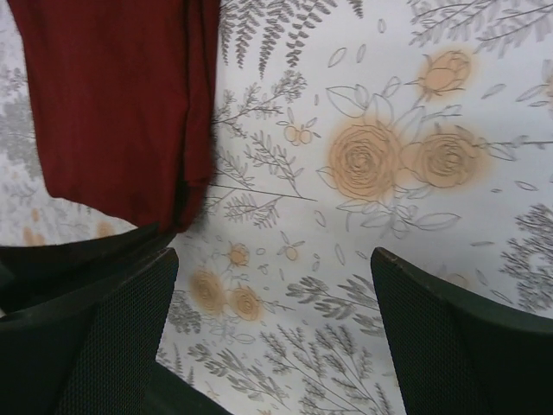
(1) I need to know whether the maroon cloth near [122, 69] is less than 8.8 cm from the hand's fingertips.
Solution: No.
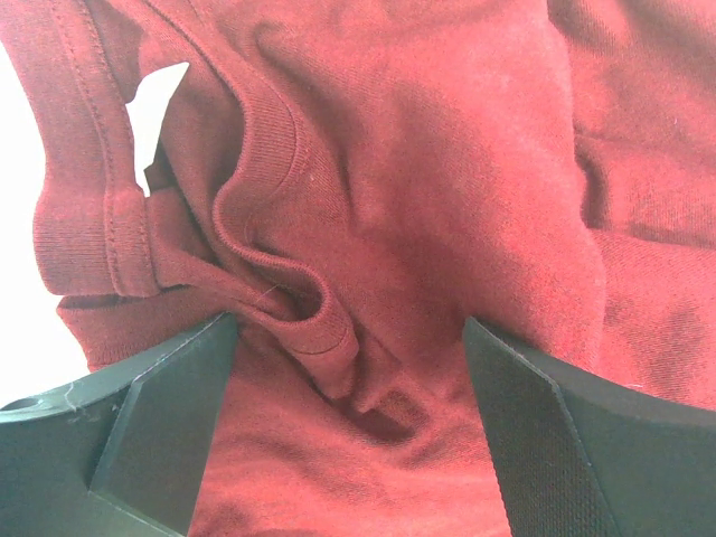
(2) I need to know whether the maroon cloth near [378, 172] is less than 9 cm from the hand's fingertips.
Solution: Yes.
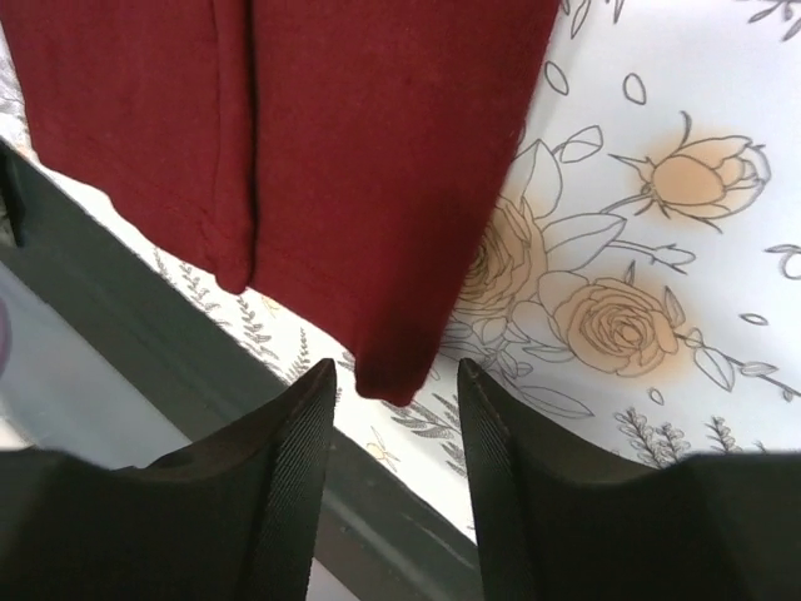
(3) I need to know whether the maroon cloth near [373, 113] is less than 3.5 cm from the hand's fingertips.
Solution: No.
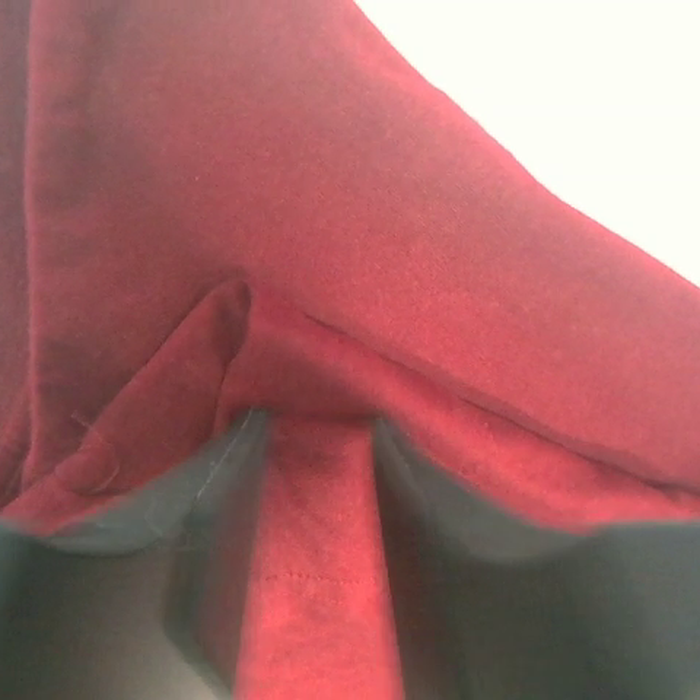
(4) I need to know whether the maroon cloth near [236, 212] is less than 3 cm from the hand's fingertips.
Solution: No.
